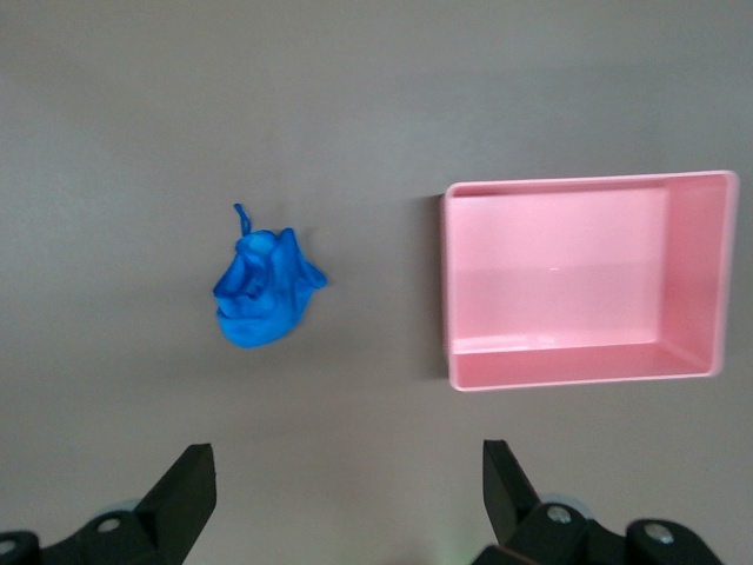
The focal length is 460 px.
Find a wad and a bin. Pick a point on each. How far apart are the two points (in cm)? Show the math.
Wad: at (265, 288), depth ≈ 58.0 cm
Bin: at (565, 366), depth ≈ 58.0 cm
Offset in the image plane ≈ 39.6 cm
Depth offset = 58.0 - 58.0 = 0.0 cm
Total distance = √(offset in the image plane² + depth offset²) = √(39.6² + 0.0²) = 39.6 cm
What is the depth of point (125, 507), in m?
0.661
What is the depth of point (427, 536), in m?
0.682
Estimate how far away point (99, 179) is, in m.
0.582
